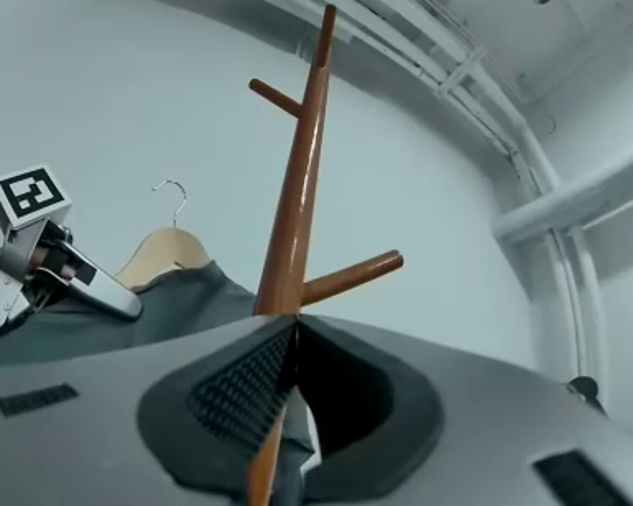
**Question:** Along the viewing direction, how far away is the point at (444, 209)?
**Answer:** 47.8 inches.

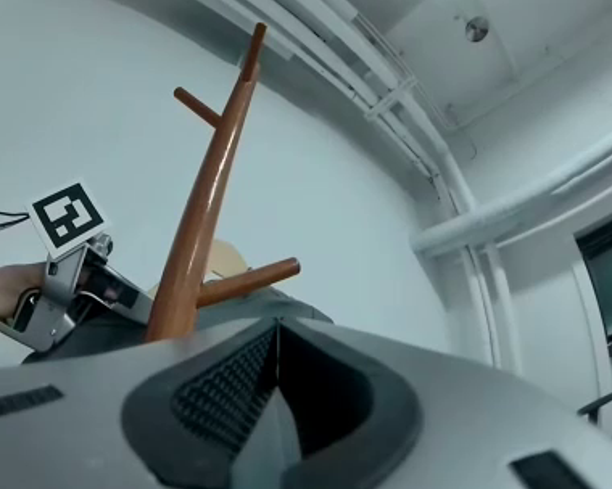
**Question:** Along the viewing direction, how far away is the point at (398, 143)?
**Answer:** 62.5 inches.

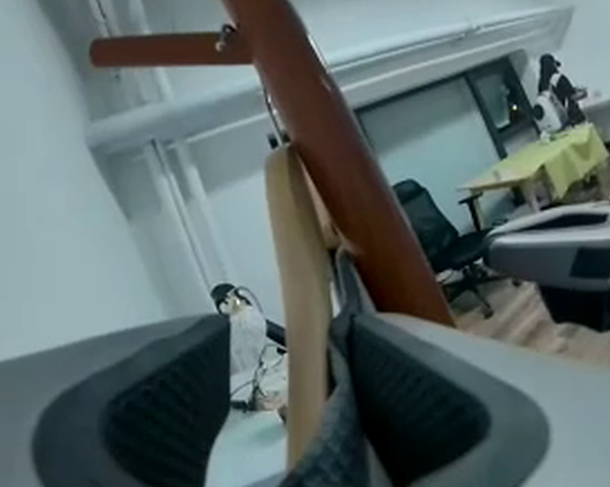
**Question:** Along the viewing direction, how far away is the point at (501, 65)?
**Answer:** 117.1 inches.

